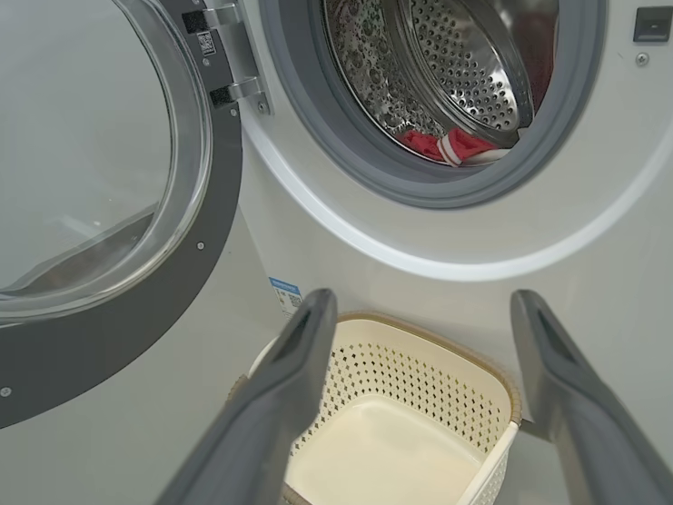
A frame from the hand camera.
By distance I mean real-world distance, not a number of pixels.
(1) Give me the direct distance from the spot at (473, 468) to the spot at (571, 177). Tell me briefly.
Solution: approx 36.3 centimeters
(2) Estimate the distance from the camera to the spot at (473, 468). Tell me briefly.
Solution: It's about 50.8 centimeters away.
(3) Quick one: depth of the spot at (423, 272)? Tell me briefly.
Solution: About 50.2 centimeters from the camera.
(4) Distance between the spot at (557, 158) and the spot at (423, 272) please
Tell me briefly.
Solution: My estimate is 19.4 centimeters.
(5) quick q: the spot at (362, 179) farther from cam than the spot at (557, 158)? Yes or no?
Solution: Yes
